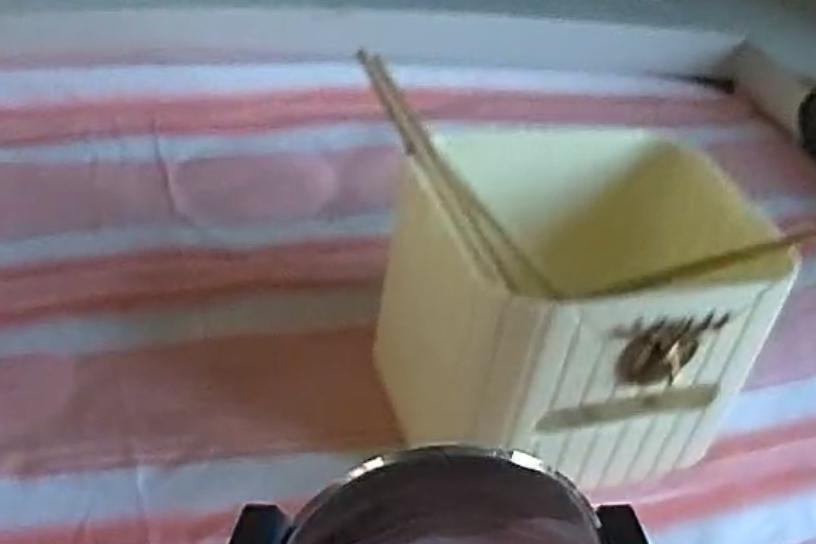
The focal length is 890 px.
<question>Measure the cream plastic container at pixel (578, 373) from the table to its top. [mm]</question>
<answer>121 mm</answer>
